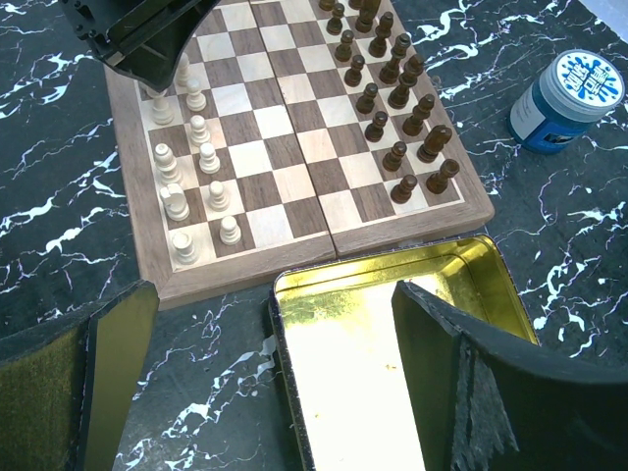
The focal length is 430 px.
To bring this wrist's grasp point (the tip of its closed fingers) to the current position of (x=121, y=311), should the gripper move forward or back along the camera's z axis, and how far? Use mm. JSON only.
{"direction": "back", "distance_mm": 33}

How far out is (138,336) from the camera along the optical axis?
13.0 centimetres

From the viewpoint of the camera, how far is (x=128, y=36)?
22.9 cm

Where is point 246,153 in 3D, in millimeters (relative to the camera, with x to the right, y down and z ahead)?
(-55, -67, 348)

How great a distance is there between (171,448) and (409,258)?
0.719ft

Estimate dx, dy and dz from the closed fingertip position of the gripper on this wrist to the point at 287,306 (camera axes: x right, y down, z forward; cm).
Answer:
(-0.5, 3.5, 17.8)

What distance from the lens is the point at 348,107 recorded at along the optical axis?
0.380 meters

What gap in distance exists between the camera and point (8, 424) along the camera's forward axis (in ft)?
0.225

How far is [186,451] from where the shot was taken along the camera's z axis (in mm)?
284

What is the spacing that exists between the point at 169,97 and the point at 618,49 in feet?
1.635

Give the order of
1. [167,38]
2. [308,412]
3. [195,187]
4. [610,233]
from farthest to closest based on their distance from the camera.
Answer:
[610,233] > [195,187] > [308,412] > [167,38]

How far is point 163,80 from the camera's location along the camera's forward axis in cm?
30.1

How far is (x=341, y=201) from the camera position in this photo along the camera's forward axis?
34.3cm

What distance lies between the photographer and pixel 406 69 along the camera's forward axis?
0.349 meters

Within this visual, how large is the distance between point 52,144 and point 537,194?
43.8cm

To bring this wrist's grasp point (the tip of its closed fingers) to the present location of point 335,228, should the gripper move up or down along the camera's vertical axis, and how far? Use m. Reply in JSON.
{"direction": "up", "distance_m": 0.025}

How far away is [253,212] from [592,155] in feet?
1.128

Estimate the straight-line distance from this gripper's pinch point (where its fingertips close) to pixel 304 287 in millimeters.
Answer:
185

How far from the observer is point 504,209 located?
394 millimetres

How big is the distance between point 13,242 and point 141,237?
108mm

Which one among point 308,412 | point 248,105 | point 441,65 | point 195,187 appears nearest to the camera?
point 308,412

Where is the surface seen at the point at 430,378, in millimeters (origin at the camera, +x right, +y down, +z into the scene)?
(30, 37, 112)

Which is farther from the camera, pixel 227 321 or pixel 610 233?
pixel 610 233

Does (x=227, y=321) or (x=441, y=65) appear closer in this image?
(x=227, y=321)

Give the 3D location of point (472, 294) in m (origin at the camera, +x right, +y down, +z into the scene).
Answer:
(0.128, 0.048, 0.350)

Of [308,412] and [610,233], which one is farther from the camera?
[610,233]

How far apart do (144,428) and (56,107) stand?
28.5cm
